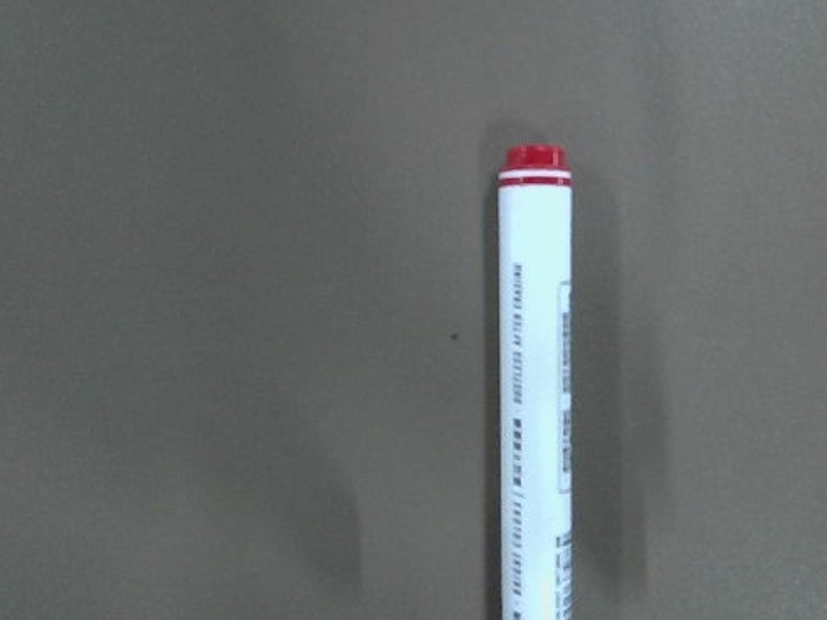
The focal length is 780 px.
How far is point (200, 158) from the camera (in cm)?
17.8
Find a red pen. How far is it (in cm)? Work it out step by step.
Location: (537, 412)
Edge pixels: (500, 404), (570, 404)
Size in pixels = 570 - 500 = 70 px
Real size ≈ 1.5 cm
Distance from the camera = focal length * real size / size in pixels = 780 * 1.5 / 70 = 16.7 cm
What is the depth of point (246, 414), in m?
0.178
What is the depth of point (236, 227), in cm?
17.8
